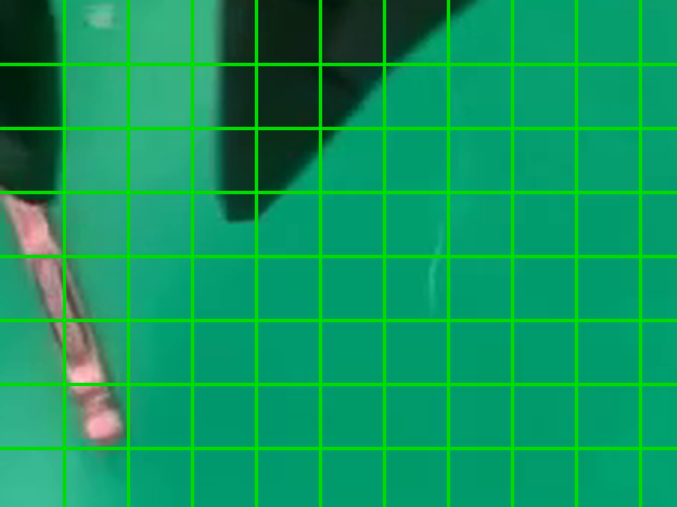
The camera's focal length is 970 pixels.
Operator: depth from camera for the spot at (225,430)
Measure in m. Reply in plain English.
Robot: The distance between the lens and the spot at (225,430) is 0.236m.
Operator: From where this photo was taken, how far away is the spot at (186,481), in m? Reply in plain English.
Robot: The z-distance from the camera to the spot at (186,481) is 0.232m.
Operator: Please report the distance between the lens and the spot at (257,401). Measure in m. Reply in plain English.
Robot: As far as I can tell, the spot at (257,401) is 0.239m from the camera.
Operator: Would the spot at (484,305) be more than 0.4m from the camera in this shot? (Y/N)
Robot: N
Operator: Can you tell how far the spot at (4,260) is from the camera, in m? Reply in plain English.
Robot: The distance from the camera to the spot at (4,260) is 0.237m.
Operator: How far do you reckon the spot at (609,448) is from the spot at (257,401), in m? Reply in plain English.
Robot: From the spot at (609,448) to the spot at (257,401) it is 0.090m.
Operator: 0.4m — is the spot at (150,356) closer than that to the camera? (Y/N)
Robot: Y
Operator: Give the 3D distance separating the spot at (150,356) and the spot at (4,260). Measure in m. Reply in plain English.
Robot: The direct distance between the spot at (150,356) and the spot at (4,260) works out to 0.044m.
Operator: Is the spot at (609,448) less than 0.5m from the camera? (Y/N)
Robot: Y
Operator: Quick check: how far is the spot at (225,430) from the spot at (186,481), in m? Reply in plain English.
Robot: The spot at (225,430) and the spot at (186,481) are 0.016m apart.
